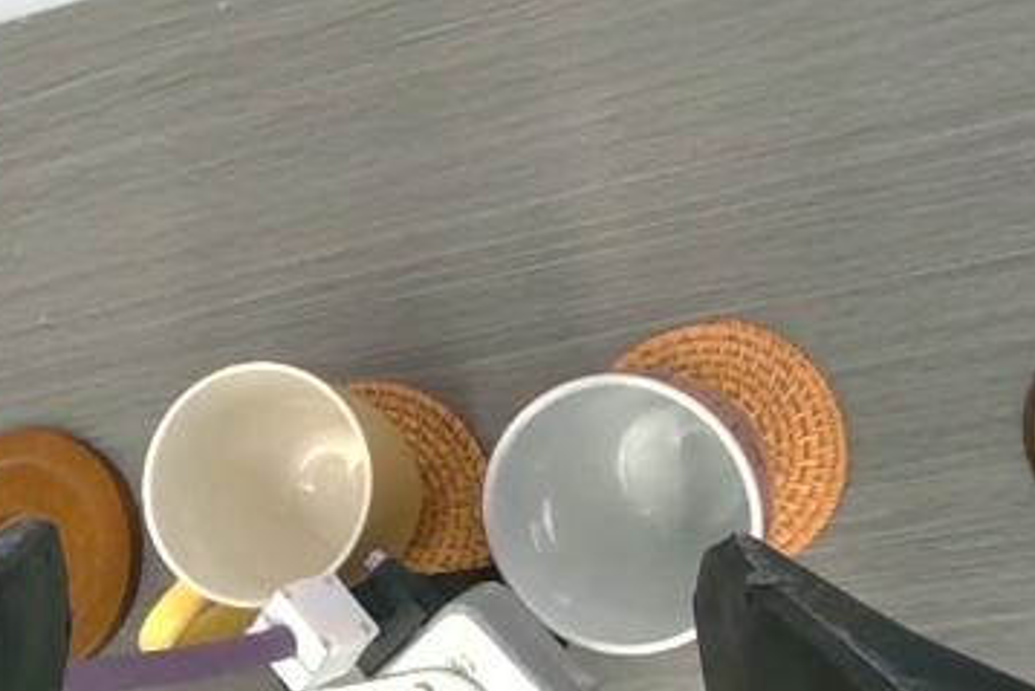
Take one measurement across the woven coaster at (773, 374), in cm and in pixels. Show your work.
Actual size: about 8.7 cm
Opposite edges: (682, 327), (836, 503)
Size in the image = sqrt((836 - 682)^2 + (503 - 327)^2) = 234 px
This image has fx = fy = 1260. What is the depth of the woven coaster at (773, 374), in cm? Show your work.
Depth = focal length * actual size / size in the image = 1260 * 8.7 / 234 = 46.8 cm
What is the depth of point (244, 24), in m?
0.560
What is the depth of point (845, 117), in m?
0.476
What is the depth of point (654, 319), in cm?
48.9
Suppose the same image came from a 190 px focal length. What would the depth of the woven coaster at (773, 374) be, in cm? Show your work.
Depth = focal length * actual size / size in the image = 190 * 8.7 / 234 = 7.1 cm
